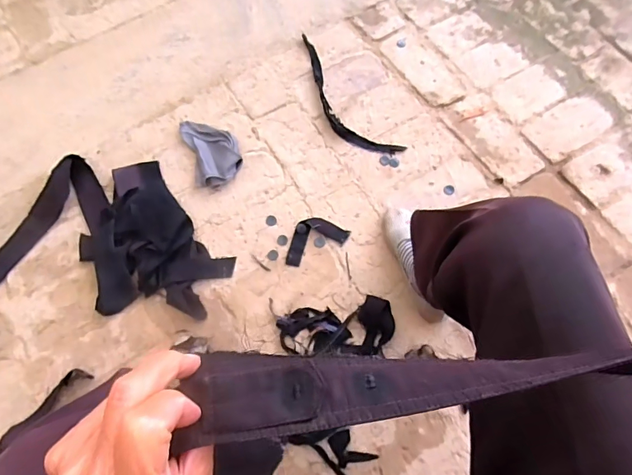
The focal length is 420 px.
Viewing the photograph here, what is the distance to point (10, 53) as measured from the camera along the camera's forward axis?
1057 millimetres

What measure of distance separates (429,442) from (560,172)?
604mm

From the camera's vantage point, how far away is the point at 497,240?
35.0 cm

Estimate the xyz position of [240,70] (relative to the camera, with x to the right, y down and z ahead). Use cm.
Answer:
(-18.3, -40.2, 100.3)

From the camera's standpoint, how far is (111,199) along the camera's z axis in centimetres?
88.7

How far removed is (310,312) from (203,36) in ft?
2.47

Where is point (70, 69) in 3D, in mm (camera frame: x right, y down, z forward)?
(-605, -414, 1024)

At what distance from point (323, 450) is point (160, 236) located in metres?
0.49

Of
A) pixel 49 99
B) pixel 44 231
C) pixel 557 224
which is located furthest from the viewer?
pixel 49 99

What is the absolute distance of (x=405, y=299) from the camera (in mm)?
795

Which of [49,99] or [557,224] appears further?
[49,99]

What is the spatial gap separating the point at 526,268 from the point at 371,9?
950 millimetres

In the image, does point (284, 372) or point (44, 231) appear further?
point (44, 231)

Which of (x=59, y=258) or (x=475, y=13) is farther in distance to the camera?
(x=475, y=13)

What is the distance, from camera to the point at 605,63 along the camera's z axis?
96.9 centimetres

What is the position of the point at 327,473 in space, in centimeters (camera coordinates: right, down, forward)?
(1.9, 39.2, 69.0)

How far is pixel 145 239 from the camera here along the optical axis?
0.82m

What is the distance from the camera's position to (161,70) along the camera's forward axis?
3.338 feet

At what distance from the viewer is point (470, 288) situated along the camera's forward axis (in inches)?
14.89

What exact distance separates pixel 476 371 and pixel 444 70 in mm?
910

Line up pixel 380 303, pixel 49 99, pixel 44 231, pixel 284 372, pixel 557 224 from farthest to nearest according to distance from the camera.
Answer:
pixel 49 99, pixel 44 231, pixel 380 303, pixel 557 224, pixel 284 372

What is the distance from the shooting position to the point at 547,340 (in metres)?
0.32

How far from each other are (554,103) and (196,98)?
2.688 ft
